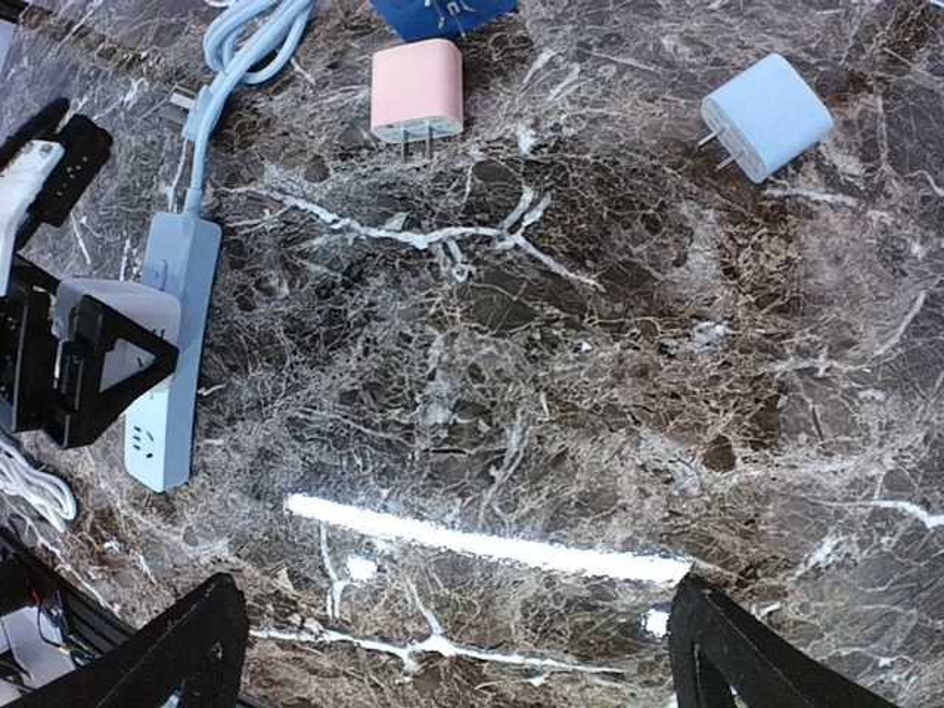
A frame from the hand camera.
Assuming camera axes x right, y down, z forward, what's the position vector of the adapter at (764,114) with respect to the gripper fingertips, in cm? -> (12.4, -15.0, 7.0)
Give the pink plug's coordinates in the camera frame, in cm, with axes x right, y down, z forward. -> (-1.8, -12.7, 20.8)
